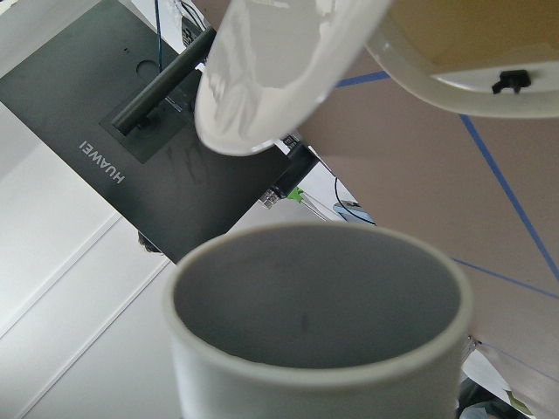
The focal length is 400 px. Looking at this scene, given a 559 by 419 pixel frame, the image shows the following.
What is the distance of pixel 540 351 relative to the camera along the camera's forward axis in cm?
78.3

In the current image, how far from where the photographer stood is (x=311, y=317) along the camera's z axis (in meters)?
0.151

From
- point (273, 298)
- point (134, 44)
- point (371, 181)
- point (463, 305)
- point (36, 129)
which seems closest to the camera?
point (463, 305)

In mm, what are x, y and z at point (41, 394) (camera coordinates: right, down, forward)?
(-1463, 1139, 2459)

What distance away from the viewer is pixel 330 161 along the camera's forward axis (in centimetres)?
78.2

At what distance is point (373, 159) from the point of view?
0.642 metres

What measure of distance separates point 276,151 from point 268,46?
73.0 centimetres

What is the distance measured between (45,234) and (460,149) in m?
2.500

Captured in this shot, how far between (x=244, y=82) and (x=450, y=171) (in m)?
0.453

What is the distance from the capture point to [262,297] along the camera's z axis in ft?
0.483

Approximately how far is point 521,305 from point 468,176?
327 millimetres

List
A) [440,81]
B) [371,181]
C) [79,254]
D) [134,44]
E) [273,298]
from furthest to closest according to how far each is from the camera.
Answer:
[79,254] > [134,44] > [371,181] > [440,81] > [273,298]

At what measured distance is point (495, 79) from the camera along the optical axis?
0.174 metres

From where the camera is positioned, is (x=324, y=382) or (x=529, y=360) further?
(x=529, y=360)

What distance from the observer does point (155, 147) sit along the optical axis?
31.56 inches

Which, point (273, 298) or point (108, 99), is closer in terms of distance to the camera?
point (273, 298)

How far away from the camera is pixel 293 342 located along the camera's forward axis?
5.96 inches

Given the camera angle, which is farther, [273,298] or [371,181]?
[371,181]

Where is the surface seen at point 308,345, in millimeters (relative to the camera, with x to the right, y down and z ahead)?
(11, 52, 152)

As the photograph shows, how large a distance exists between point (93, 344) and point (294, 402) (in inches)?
112.16

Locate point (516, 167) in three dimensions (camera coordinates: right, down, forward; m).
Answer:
(0.244, -0.042, 0.416)

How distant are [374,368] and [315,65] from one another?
0.204ft

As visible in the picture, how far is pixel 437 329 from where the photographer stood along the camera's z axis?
0.405 feet
